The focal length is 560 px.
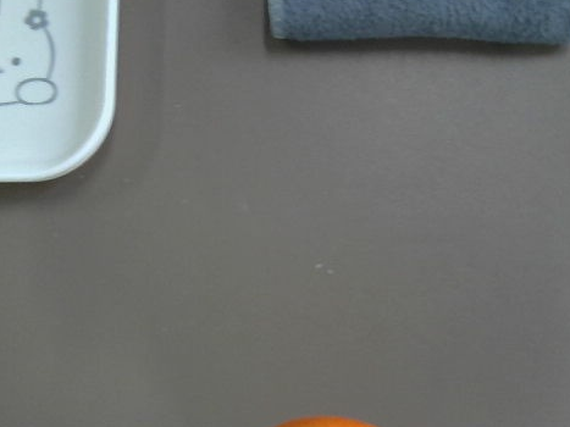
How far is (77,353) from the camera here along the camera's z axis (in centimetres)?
22.7

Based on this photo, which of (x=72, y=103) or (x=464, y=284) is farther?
(x=72, y=103)

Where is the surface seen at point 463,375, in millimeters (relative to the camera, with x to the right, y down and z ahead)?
(67, 61, 215)

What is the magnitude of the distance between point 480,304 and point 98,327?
152mm

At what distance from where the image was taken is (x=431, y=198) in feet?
0.741

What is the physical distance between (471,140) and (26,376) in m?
0.204

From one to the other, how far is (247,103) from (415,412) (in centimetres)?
14.0

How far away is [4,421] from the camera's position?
0.226 metres

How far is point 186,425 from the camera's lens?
0.722 feet

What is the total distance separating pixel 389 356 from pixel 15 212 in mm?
166

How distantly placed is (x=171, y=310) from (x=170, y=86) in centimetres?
9.5

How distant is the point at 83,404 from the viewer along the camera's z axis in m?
0.224

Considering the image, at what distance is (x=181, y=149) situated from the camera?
0.776 ft

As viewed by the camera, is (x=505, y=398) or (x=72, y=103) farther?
(x=72, y=103)

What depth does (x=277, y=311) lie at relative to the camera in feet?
0.735

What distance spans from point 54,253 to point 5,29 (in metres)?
0.104

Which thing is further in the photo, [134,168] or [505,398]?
[134,168]

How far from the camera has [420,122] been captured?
23.1 cm

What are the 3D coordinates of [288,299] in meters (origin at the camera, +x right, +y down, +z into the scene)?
(0.001, 0.034, 0.224)

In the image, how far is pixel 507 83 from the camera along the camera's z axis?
0.755 ft

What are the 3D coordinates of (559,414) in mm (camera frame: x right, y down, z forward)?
(102, 74, 211)
